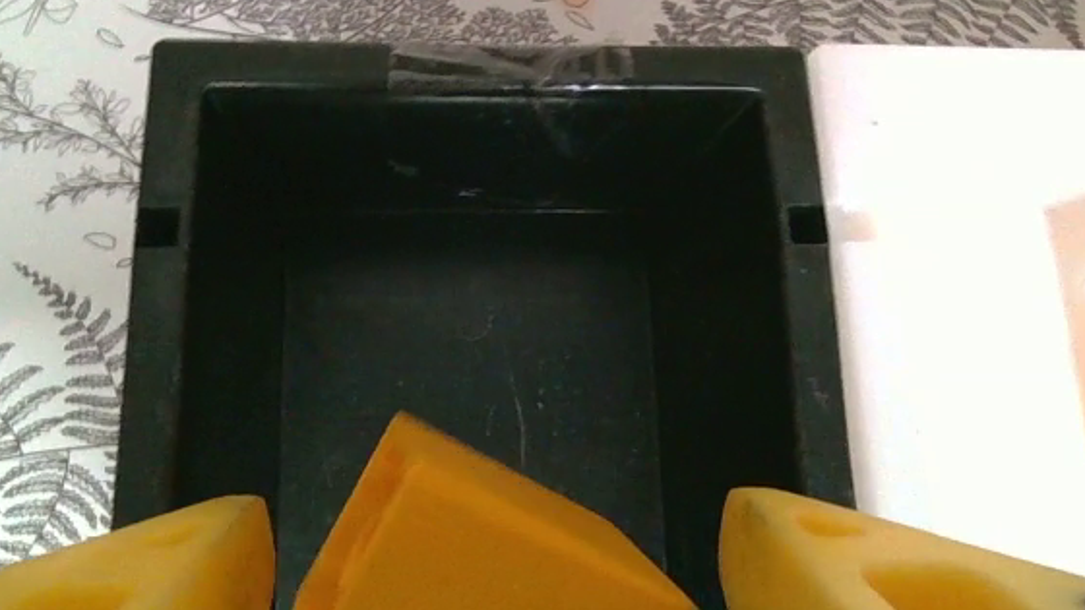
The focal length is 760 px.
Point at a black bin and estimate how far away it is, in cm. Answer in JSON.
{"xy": [555, 254], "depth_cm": 20.7}
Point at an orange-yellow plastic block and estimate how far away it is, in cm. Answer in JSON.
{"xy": [464, 589], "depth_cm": 8.9}
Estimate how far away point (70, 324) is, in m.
0.198
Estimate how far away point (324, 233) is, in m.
0.202
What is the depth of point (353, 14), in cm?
22.2
